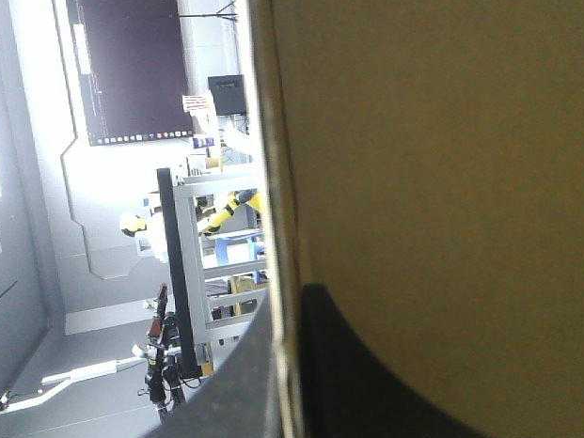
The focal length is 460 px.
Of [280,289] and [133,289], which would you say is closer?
[280,289]

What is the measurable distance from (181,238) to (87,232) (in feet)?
12.18

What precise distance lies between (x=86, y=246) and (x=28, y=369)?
1.25m

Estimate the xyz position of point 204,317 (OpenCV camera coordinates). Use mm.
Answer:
(-321, 361, 1729)

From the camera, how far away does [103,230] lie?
4918mm

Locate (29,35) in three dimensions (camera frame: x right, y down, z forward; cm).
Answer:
(-246.8, -173.5, 435.0)

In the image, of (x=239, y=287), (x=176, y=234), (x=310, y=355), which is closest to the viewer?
(x=310, y=355)

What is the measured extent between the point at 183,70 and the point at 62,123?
1.30 metres

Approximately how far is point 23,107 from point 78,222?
1225 mm

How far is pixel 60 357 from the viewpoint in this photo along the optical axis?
15.381ft

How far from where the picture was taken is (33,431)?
3.78 m

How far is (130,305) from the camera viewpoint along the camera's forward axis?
203.60 inches

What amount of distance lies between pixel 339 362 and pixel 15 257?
5088mm

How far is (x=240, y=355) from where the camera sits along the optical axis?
85mm

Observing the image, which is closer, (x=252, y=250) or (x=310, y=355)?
(x=310, y=355)

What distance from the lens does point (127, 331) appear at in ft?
16.36

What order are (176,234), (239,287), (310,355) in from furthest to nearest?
(239,287)
(176,234)
(310,355)

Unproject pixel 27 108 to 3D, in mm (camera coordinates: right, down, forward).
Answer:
(-2549, -1071, 4490)

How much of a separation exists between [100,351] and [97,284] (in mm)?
717

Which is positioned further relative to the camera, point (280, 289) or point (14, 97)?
point (14, 97)

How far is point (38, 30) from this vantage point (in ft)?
14.28

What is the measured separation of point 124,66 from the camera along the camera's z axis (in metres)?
4.53

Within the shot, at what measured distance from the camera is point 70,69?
14.650ft
